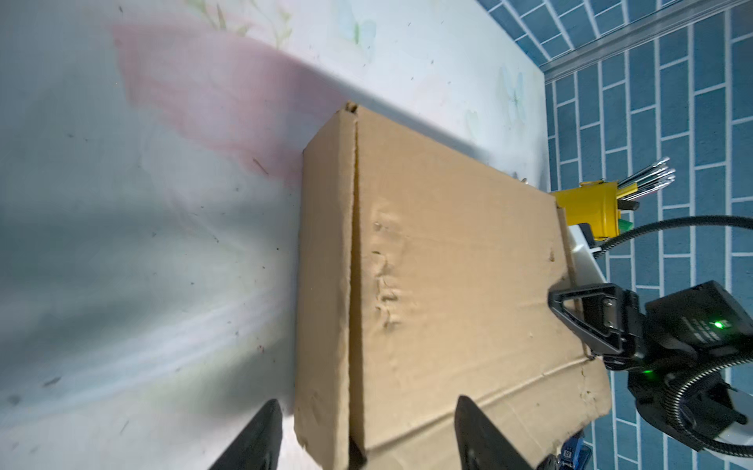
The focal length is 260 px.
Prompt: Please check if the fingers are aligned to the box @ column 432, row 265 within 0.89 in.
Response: no

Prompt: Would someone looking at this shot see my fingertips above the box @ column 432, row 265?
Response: no

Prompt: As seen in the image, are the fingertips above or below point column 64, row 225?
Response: below

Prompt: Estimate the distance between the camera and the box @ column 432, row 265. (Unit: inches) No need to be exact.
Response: 7 in

